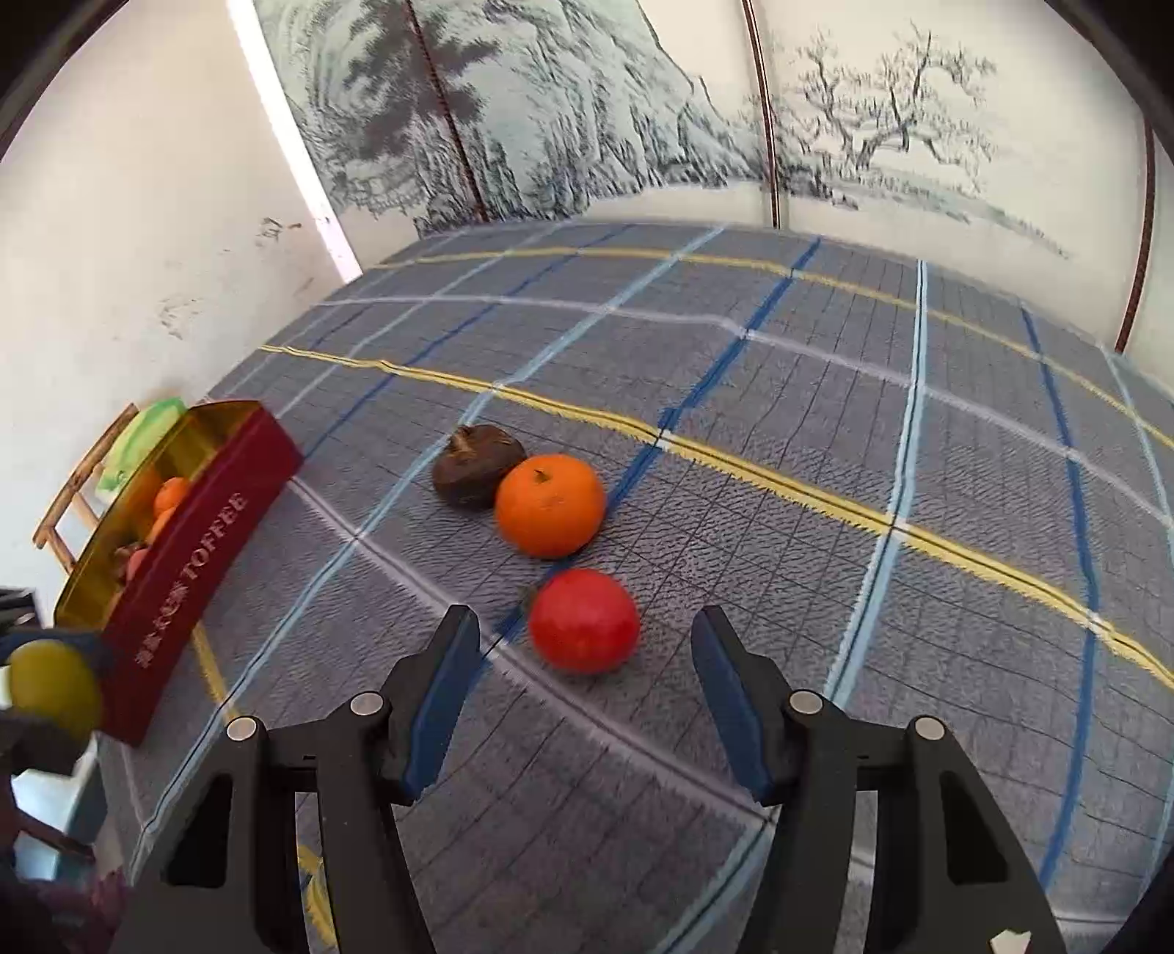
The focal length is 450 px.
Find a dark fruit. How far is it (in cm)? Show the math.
Location: (478, 455)
Endpoints: (449, 503), (501, 429)
Apparent size = √((501 - 449)² + (503 - 429)²) = 90 px
Physical size ≈ 3.8 cm
Depth = focal length · physical size / apparent size = 450 · 3.8 / 90 = 19.0 cm
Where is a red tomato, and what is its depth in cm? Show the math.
Location: (585, 621)
Endpoints: (532, 605), (636, 637)
Apparent size = √((636 - 532)² + (637 - 605)²) = 109 px
Physical size ≈ 3.1 cm
Depth = focal length · physical size / apparent size = 450 · 3.1 / 109 = 12.8 cm
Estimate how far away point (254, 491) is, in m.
0.22
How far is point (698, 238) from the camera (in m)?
0.37
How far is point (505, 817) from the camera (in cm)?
10.6
